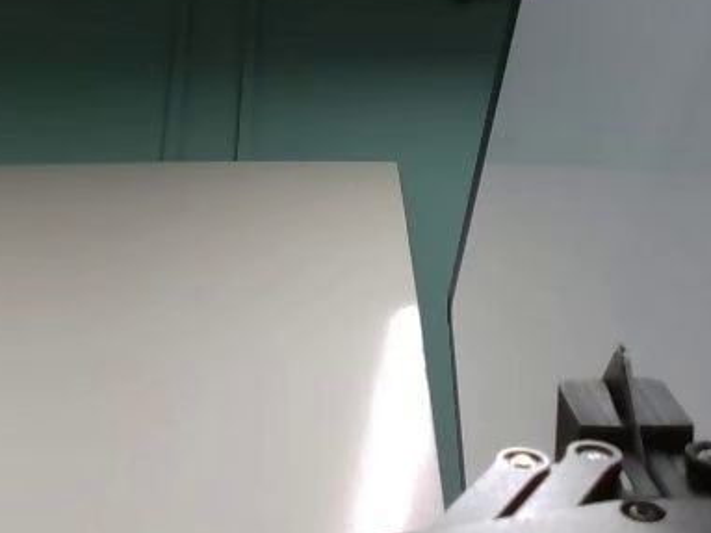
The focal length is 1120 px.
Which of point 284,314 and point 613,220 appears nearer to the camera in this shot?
point 613,220

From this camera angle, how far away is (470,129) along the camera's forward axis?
2093mm

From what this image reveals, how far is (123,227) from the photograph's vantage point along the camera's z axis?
71.98 inches

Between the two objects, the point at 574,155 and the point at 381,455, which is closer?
the point at 574,155

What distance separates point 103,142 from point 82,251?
1.068 feet

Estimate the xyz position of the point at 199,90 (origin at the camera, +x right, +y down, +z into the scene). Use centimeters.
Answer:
(-29.5, -33.4, 210.9)

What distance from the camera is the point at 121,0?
2245 millimetres

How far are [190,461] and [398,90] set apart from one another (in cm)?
93.4

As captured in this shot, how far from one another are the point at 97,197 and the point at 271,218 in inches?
11.80

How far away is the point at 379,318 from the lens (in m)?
1.690

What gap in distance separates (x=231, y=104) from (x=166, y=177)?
23.5 cm

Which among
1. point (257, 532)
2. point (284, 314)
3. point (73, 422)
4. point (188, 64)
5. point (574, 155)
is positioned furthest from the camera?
point (188, 64)

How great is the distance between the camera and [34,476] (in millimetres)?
1461

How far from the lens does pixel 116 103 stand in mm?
2091

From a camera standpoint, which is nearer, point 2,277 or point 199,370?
point 199,370

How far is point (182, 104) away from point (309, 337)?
644 mm

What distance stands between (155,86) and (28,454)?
863mm

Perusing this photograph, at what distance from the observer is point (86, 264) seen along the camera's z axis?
69.32 inches

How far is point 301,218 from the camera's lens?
6.106ft

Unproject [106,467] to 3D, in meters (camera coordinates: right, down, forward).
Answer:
(-0.325, 0.261, 1.474)

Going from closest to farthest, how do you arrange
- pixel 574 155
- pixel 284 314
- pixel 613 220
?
1. pixel 613 220
2. pixel 574 155
3. pixel 284 314

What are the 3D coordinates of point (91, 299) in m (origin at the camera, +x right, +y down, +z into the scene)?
(-0.401, 0.051, 1.704)

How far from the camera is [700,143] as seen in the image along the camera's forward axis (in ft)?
1.266
